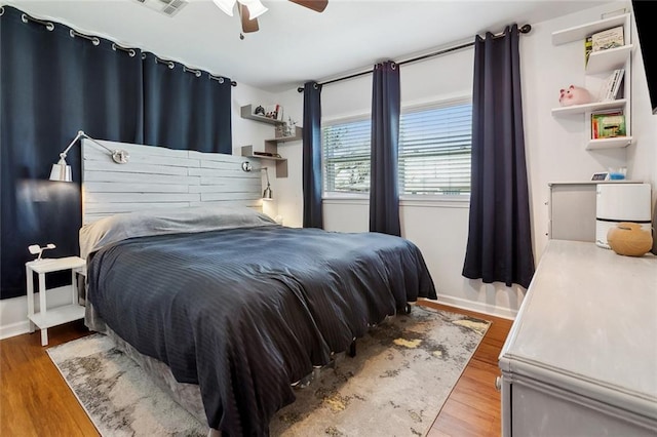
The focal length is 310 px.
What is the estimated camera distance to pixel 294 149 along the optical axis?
426 centimetres

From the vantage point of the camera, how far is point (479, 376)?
1.83 m

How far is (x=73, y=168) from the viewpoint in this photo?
263 centimetres

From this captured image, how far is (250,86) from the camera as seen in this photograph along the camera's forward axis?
4090 millimetres

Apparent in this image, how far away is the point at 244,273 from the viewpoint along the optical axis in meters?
1.47

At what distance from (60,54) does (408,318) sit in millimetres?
3669

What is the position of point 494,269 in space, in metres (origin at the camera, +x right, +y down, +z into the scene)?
(1.49, 0.46, 2.77)

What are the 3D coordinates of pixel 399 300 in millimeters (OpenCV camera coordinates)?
(515, 590, 2225)

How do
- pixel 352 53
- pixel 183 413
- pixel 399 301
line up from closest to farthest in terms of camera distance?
pixel 183 413 < pixel 399 301 < pixel 352 53

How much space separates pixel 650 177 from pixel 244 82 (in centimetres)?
395

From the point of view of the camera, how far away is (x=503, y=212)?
8.84 feet

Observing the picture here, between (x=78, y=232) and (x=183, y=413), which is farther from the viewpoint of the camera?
(x=78, y=232)

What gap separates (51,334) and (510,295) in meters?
3.86

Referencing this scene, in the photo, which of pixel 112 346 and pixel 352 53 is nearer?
pixel 112 346

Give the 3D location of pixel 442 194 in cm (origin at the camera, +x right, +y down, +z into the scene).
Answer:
(118, -25, 317)

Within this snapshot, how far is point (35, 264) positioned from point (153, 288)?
5.20 feet

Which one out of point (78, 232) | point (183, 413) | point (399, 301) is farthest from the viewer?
point (78, 232)

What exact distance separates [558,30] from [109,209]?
412cm

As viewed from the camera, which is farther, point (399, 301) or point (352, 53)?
point (352, 53)

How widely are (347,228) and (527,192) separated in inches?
75.3

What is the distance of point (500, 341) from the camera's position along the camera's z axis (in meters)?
2.29

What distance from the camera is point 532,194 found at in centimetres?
265

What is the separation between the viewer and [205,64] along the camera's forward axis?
338cm
